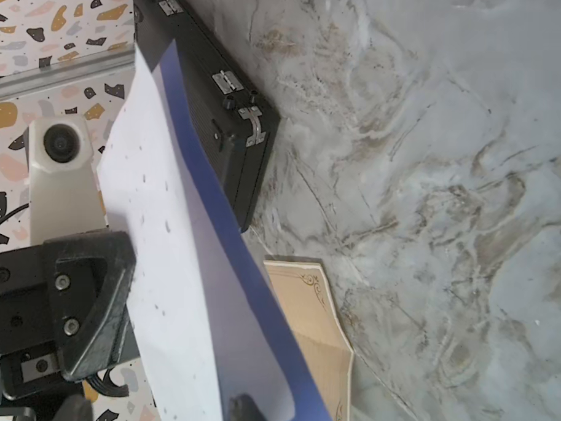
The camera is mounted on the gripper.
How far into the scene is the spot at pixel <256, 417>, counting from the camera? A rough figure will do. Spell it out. four inches
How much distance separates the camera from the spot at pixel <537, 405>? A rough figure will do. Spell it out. thirteen inches
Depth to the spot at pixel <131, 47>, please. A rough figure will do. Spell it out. thirty inches
